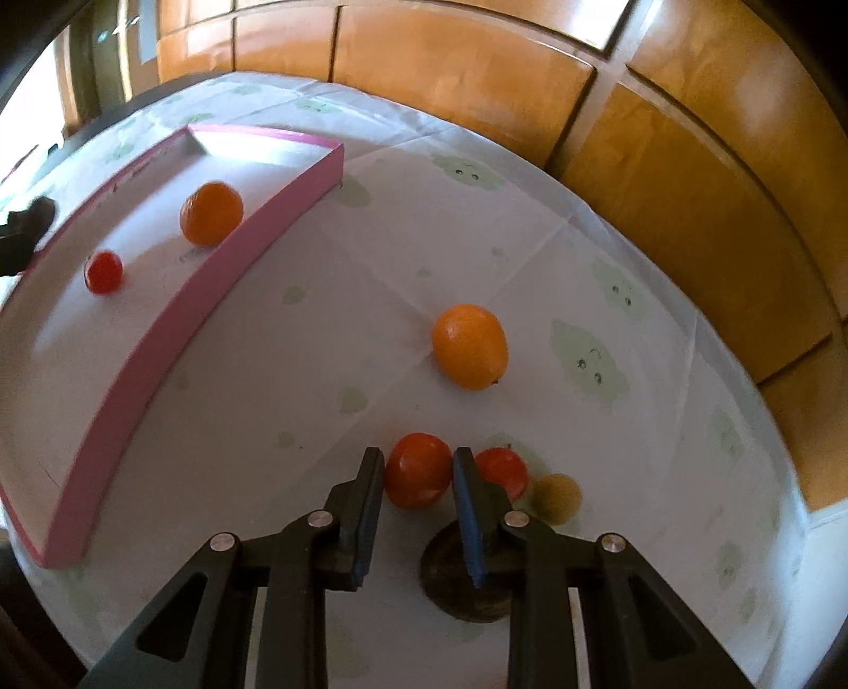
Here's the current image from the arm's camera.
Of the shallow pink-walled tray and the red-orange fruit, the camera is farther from the shallow pink-walled tray.
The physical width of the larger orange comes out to 3.4 centimeters.
